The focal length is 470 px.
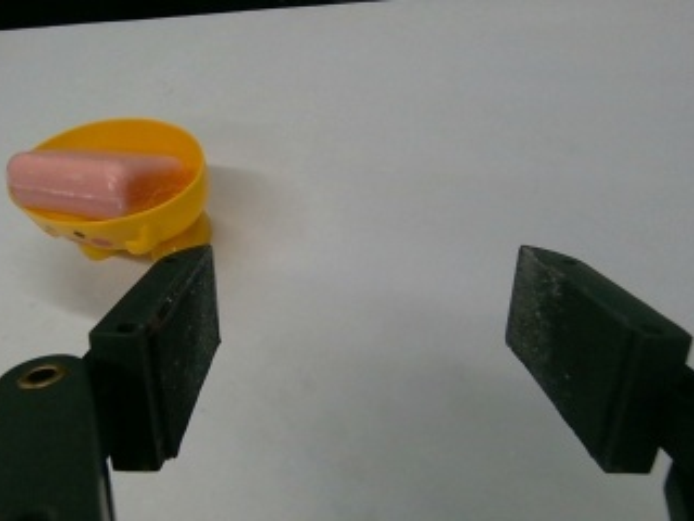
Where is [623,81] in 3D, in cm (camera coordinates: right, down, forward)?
(15.9, -10.4, 27.9)

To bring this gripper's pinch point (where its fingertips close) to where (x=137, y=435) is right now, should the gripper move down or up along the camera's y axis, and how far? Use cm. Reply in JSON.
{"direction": "down", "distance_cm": 2.0}

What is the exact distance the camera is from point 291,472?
18.4cm

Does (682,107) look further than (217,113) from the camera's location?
No

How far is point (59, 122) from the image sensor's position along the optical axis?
388 mm

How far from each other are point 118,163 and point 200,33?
278 mm

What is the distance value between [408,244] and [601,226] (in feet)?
0.292

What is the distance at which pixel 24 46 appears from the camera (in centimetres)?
50.6

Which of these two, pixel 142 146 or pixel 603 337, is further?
pixel 142 146

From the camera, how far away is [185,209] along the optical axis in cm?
22.0

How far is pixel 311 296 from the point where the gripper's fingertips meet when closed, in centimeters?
12.2

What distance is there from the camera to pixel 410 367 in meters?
0.200

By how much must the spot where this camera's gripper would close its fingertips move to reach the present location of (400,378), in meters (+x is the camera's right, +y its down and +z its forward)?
(0.019, 0.043, 0.086)

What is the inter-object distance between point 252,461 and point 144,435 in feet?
0.433

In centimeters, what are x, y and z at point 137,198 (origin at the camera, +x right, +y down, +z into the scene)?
(-9.7, -2.9, 21.2)

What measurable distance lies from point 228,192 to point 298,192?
4.7 centimetres

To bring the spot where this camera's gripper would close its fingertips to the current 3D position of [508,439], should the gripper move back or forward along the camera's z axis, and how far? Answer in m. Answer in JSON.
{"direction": "forward", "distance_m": 0.064}

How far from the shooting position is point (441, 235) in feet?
0.782

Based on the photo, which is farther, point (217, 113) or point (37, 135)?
point (37, 135)

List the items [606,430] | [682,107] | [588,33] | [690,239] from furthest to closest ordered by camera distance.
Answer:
[588,33]
[682,107]
[690,239]
[606,430]

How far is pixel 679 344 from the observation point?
69mm

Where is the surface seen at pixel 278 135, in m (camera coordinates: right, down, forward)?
(-0.046, -0.083, 0.313)

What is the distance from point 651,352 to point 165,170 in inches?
8.52

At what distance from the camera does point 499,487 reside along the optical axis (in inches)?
6.63

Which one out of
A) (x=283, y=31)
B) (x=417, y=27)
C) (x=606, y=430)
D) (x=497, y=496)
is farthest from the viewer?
(x=283, y=31)

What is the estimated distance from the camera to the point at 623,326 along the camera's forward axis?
7.2 cm

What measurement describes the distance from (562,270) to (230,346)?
170 mm
